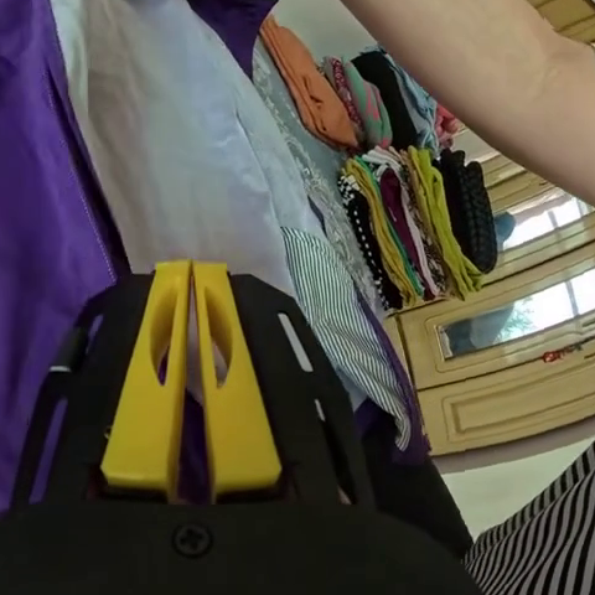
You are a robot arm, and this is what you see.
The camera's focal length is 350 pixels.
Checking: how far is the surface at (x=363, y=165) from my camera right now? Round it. Estimated at 103 cm.
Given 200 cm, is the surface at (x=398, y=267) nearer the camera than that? yes
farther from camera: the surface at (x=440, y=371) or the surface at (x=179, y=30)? The surface at (x=440, y=371) is the more distant one.
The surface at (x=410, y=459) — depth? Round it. I'd estimate 51 cm.
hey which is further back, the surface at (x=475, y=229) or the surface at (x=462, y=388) Probably the surface at (x=462, y=388).
